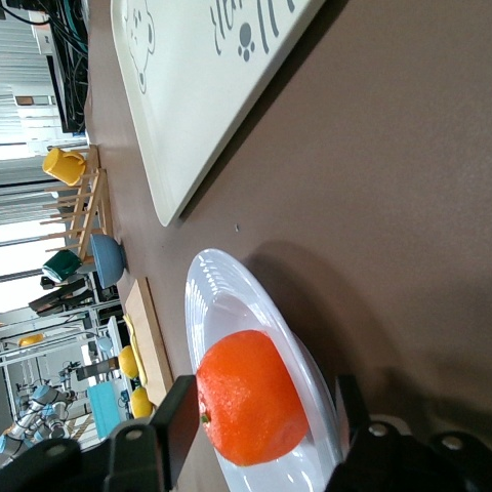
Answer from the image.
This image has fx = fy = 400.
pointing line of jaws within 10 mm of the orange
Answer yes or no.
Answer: no
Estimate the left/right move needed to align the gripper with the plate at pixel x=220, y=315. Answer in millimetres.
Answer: 39 mm to the left
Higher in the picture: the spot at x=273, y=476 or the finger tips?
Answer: the finger tips
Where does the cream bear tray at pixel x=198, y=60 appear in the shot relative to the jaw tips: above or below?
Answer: above
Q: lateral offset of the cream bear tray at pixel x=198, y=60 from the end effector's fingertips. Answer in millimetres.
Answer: 56 mm to the left
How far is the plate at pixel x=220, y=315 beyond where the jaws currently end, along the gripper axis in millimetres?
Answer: 122 mm
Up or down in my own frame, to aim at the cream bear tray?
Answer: up
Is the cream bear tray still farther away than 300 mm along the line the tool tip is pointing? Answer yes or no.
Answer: no
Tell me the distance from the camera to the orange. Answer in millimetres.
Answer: 187 mm
